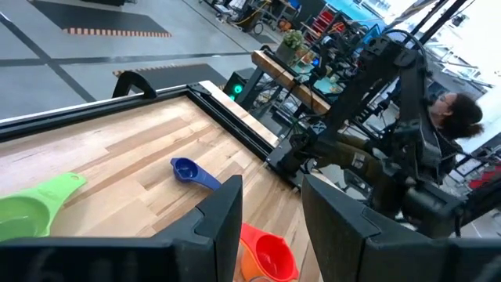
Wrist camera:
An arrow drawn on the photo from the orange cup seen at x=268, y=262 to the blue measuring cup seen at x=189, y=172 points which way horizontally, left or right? Left.
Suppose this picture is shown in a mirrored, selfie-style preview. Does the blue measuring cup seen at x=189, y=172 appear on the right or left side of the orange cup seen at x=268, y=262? Right.
